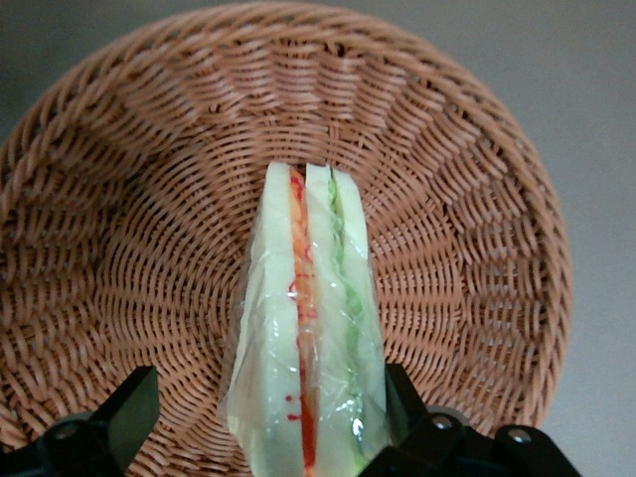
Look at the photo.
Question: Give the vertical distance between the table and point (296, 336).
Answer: Relative to the table, the height of point (296, 336) is 8.4 centimeters.

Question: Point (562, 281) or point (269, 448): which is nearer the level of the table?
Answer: The one that's lower is point (562, 281).

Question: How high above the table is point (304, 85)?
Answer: Point (304, 85) is 2.9 centimeters above the table.

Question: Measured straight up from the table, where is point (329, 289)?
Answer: Relative to the table, the height of point (329, 289) is 7.3 centimeters.

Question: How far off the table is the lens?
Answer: The lens's height over the table is 23.6 centimeters.

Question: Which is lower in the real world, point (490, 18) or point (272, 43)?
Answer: The one that's lower is point (490, 18).

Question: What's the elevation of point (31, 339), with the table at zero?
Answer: Relative to the table, the height of point (31, 339) is 4.0 centimeters.

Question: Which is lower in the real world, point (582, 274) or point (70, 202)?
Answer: Of point (582, 274) and point (70, 202), point (582, 274) is lower.

